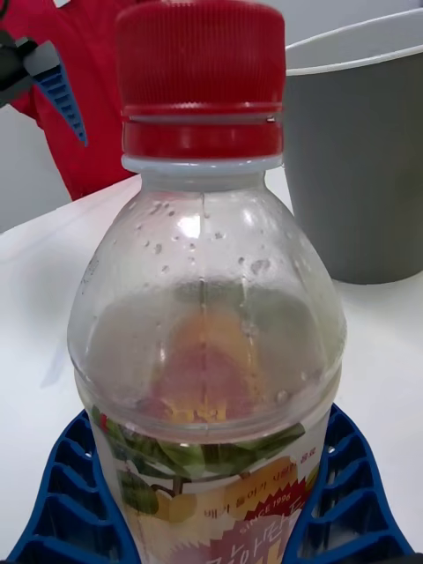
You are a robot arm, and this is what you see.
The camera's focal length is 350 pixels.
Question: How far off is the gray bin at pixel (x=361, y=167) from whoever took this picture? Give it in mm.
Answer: 294 millimetres.

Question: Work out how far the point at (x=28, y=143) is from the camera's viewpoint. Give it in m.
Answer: 1.002 metres.

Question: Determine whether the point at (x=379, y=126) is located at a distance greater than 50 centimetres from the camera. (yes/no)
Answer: No.

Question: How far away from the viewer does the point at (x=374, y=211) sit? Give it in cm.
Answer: 32.2 centimetres.

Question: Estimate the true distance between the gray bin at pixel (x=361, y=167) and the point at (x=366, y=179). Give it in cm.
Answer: 1.2 centimetres.

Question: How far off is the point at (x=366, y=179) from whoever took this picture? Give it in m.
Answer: 0.300 metres.

